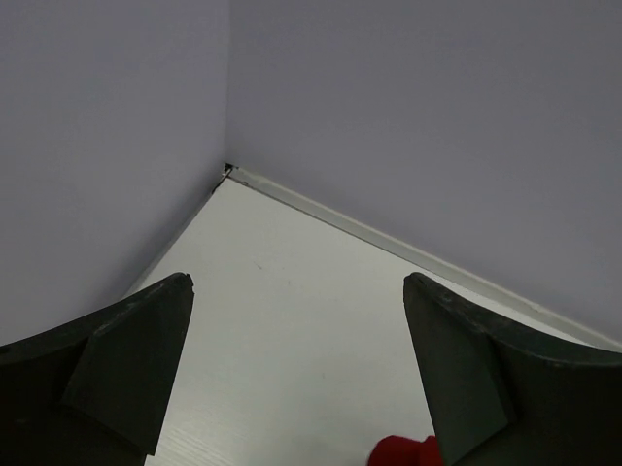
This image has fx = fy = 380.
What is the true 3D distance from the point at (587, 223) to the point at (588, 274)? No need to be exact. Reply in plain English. About 4 in apart.
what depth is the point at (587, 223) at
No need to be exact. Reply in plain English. 21 in from the camera.
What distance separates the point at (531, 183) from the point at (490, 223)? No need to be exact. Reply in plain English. approx 4 in
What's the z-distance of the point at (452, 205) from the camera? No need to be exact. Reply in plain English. I'd say 23 in.
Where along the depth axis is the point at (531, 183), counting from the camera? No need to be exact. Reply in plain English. That's 20 in.
